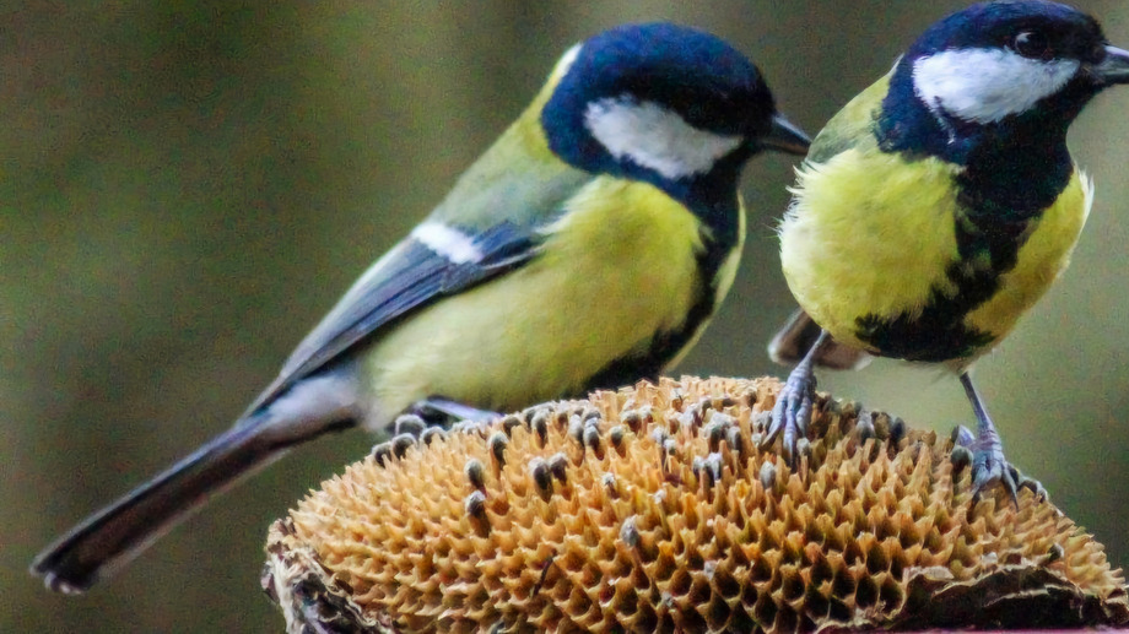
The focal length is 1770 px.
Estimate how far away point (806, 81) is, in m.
0.332
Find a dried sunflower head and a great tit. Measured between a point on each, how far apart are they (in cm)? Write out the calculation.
Dried sunflower head: at (685, 525), depth ≈ 21.3 cm
Great tit: at (512, 274), depth ≈ 28.8 cm
Difference across the image ≈ 3.9 cm
Depth difference = 28.8 - 21.3 = 7.5 cm
Distance = √(difference across the image² + depth difference²) = √(3.9² + 7.5²) = 8.5 cm
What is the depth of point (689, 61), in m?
0.272
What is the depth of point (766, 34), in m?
0.354
